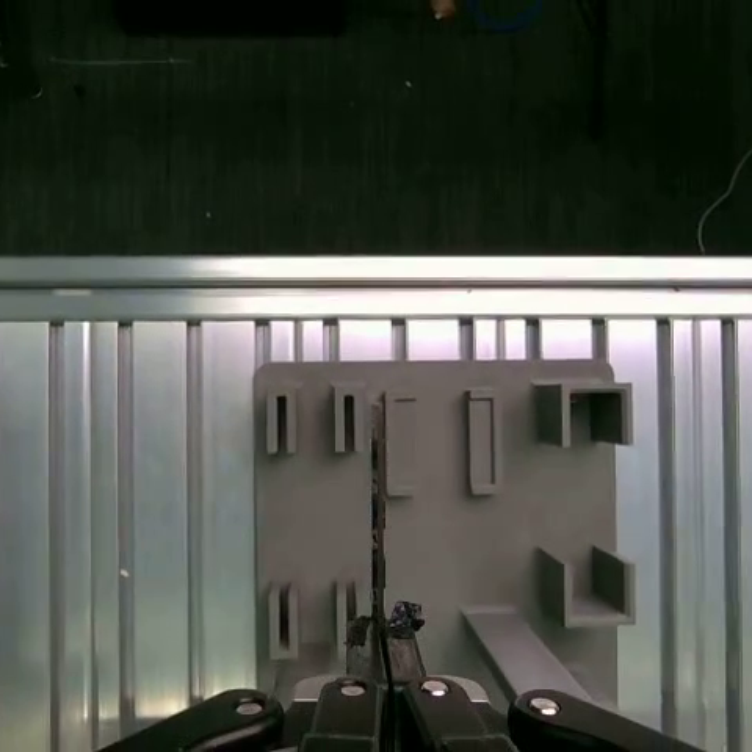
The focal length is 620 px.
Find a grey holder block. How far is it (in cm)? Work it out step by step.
Position in the image: (603, 603)
Endpoints: (538, 587), (633, 587)
Size in pixels = 633 − 538 = 95 px
Real size ≈ 4.9 cm
Depth = focal length × real size ÷ size in pixels = 620 × 4.9 ÷ 95 = 32.0 cm
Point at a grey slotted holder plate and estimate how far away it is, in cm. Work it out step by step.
Position in the image: (500, 477)
Endpoints: (257, 534), (615, 530)
Size in pixels = √((615 − 257)² + (534 − 530)²) = 358 px
Real size ≈ 20.6 cm
Depth = focal length × real size ÷ size in pixels = 620 × 20.6 ÷ 358 = 35.7 cm
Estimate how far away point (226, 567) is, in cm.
35.7
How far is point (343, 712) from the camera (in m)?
0.105
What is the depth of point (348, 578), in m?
0.352
